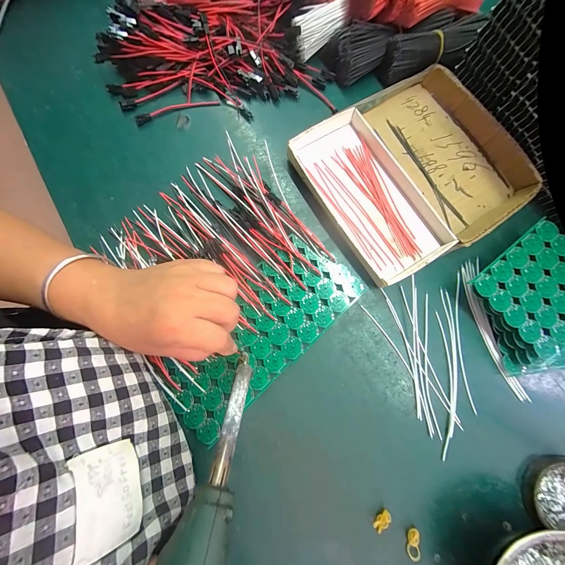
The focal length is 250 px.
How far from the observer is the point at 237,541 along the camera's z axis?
0.226 metres

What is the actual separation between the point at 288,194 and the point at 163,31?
0.242m

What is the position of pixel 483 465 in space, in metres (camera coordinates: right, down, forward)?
(0.191, 0.174, 0.241)

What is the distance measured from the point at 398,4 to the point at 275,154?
7.51 inches

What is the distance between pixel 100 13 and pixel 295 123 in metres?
0.317

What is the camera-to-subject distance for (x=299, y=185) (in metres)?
0.291

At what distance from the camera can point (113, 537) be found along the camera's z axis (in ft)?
0.517

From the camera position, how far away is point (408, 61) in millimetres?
291

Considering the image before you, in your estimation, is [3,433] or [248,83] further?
[248,83]

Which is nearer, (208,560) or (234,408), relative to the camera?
(208,560)

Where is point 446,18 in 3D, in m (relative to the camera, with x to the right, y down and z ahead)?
(0.196, -0.315, 0.303)

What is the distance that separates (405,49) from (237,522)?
0.511 meters

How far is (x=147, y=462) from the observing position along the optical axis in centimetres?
19.5

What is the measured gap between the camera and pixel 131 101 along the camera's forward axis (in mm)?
306

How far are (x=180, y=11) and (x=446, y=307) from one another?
1.512 ft

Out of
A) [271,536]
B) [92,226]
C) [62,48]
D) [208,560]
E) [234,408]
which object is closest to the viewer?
[208,560]

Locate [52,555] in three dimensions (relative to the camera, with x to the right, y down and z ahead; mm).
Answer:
(-123, 146, 135)

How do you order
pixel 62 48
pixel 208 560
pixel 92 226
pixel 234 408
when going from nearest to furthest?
pixel 208 560, pixel 234 408, pixel 92 226, pixel 62 48

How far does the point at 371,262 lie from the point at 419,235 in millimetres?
64

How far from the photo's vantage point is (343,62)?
293 mm

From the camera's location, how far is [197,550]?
0.471 ft

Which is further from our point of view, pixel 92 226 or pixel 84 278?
pixel 92 226

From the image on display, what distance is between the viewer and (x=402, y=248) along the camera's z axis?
10.83 inches
